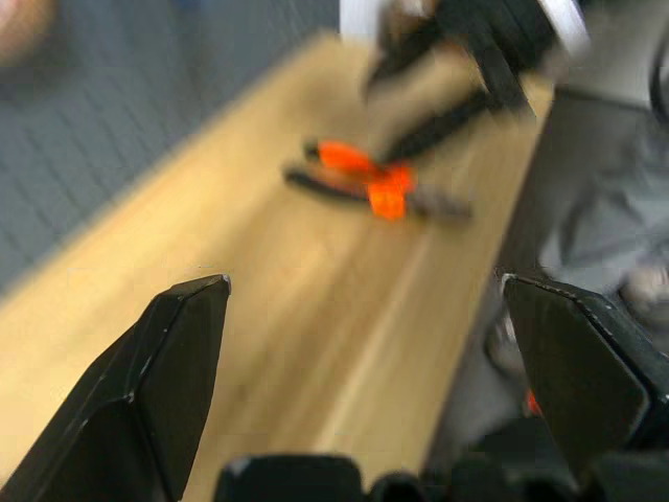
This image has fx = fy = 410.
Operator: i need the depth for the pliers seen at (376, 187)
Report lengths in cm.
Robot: About 32.2 centimeters from the camera.
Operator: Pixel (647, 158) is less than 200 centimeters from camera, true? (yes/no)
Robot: yes
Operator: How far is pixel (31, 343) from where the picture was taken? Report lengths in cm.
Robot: 26.4 centimeters, roughly.
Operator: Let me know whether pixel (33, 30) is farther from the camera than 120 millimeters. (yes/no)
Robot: yes
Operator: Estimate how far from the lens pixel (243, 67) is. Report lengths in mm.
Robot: It's about 413 millimeters away.
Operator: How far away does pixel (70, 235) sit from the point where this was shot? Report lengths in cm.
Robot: Pixel (70, 235) sits about 30.8 centimeters away.
